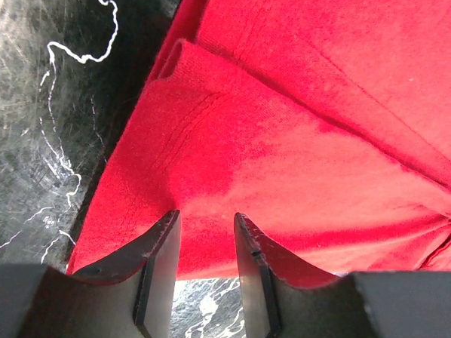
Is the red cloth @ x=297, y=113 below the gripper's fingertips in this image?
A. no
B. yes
A
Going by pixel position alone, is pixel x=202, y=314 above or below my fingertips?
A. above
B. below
B
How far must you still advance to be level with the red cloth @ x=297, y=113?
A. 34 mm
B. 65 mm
A
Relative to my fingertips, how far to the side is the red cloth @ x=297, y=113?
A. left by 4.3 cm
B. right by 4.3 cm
B
